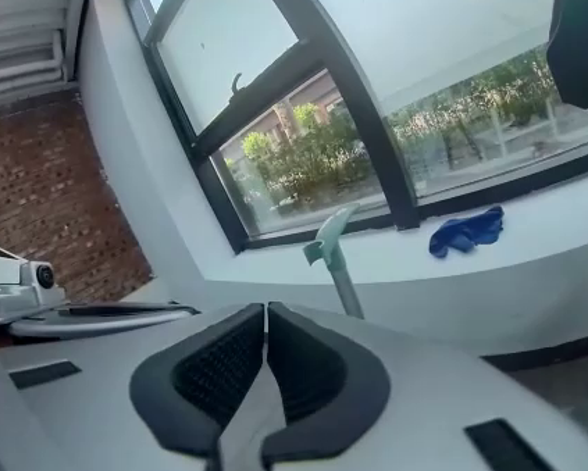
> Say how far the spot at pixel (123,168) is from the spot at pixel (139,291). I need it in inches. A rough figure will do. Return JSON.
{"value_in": 45}
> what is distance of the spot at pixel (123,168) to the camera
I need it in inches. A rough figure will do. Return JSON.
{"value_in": 44}
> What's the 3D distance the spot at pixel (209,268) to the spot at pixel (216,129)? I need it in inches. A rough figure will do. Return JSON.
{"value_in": 29}
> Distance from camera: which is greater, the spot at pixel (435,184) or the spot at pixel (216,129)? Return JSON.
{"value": "spot at pixel (216,129)"}
